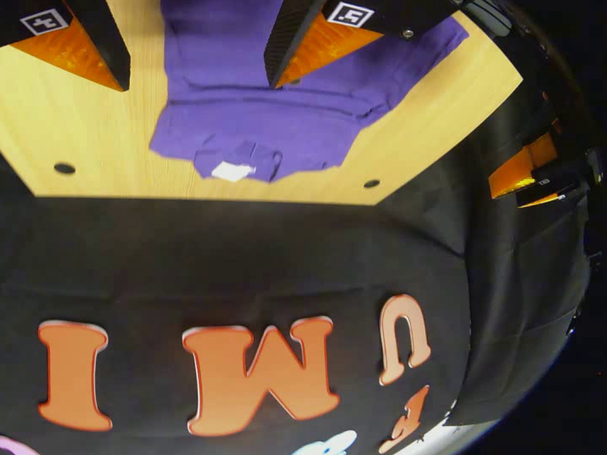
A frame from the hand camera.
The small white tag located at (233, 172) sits 58.1 cm from the camera.
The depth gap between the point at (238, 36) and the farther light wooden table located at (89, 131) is 8.9 cm.
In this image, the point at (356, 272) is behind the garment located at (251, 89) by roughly 41.6 cm.
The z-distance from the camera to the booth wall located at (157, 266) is 52.0 cm.
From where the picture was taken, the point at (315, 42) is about 9.3 cm away.
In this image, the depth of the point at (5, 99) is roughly 18.1 cm.
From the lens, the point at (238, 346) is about 50.0 cm away.
